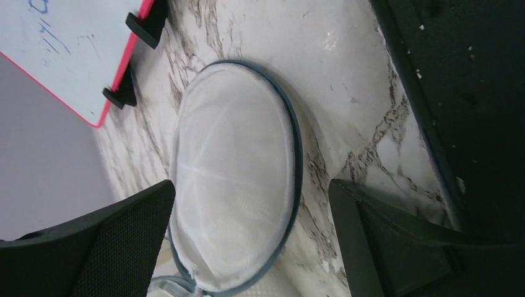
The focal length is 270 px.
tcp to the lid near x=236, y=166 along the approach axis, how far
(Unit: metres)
0.017 m.
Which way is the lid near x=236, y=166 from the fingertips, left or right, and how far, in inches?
Left: 0.4 in.
